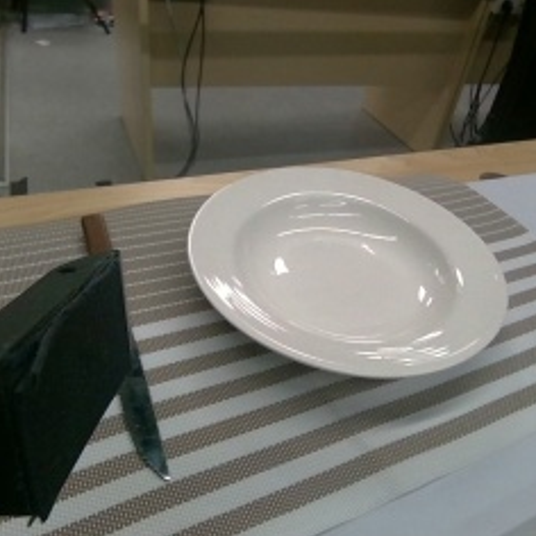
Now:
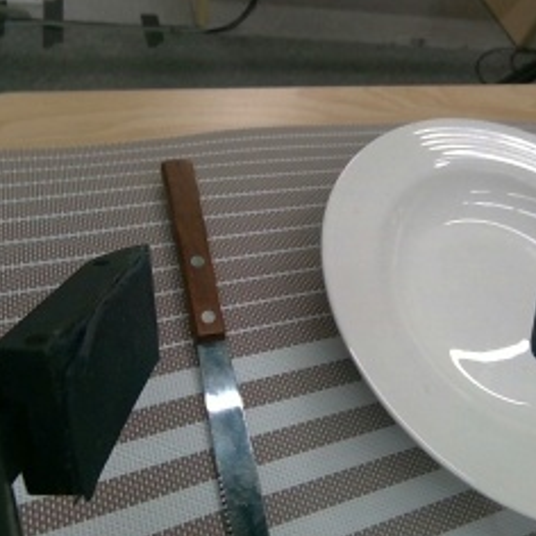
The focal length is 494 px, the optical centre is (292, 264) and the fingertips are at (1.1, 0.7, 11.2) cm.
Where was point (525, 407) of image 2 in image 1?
[366, 338]
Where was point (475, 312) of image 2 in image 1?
[322, 286]
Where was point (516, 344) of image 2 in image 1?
[355, 301]
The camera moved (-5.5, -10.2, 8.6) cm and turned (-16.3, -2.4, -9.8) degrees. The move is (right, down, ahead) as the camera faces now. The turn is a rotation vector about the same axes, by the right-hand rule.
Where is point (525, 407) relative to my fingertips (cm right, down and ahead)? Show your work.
Match in image 1: (366, 338)
Lens distortion: small
With the camera's turn undone = (366, 338) rotated by (16.3, 2.4, 9.8) degrees = (385, 211)
Disparity in y = 211 − 407 = -196 px
Pixels from centre = 211 − 264 = -53 px
Depth = (focal length × move down − pixels from centre × move ahead) ÷ disparity = (494 × (-10.2) − (-53) × 8.6) ÷ (-196) = (-5038.8 − (-455.8)) ÷ (-196) = -4583 ÷ (-196) = 23.4 cm
Right of the camera = (x − centre x) × depth ÷ focal length = (525 − 292) × 23.4 ÷ 494 = 11.0 cm
Down from the camera = (y − centre y) × depth ÷ focal length = (407 − 264) × 23.4 ÷ 494 = 6.8 cm
Offset = (right, down, depth) − fingertips = (11.0, 6.8, 23.4) − (1.1, 0.7, 11.2) = (9.9, 6.1, 12.2) cm
Would the fingertips close on that exact spot? no
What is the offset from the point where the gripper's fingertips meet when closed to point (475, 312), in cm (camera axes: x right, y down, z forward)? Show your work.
Match in image 1: (322, 286)
Lens distortion: small
With the camera's turn undone = (322, 286) rotated by (16.3, 2.4, 9.8) degrees = (352, 150)
Disparity in y = 150 − 312 = -162 px
Pixels from centre = 150 − 264 = -114 px
Depth = (focal length × move down − pixels from centre × move ahead) ÷ disparity = (494 × (-10.2) − (-114) × 8.6) ÷ (-162) = (-5038.8 − (-980.4)) ÷ (-162) = -4058.4 ÷ (-162) = 25.1 cm
Right of the camera = (x − centre x) × depth ÷ focal length = (475 − 292) × 25.1 ÷ 494 = 9.3 cm
Down from the camera = (y − centre y) × depth ÷ focal length = (312 − 264) × 25.1 ÷ 494 = 2.4 cm
Offset = (right, down, depth) − fingertips = (9.3, 2.4, 25.1) − (1.1, 0.7, 11.2) = (8.2, 1.7, 13.9) cm
Would the fingertips close on that exact spot? no
